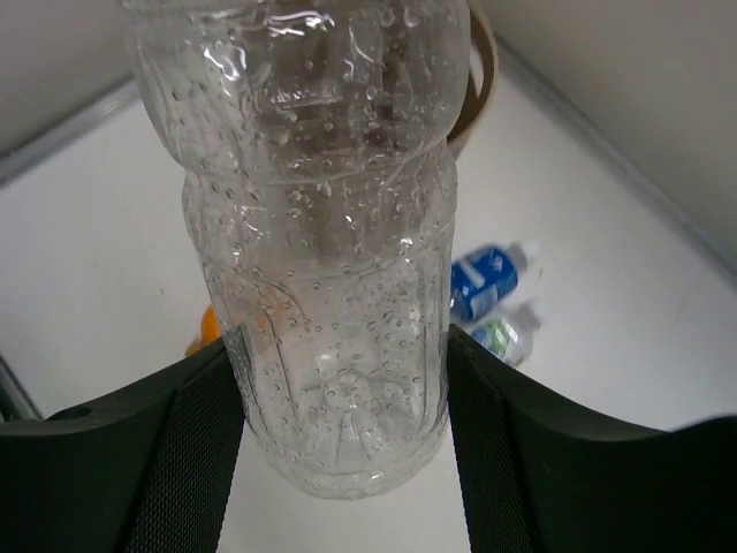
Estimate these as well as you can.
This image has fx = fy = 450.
[request] camera to the surface at 253,500 distance pls
In cm, please.
[reply] approx. 46.3 cm
[request] At what distance from the camera does the surface at 669,160 appear (cm)?
[reply] approx. 55.2 cm
[request] Find the depth of the surface at 688,69. In cm, please.
[reply] approx. 47.0 cm
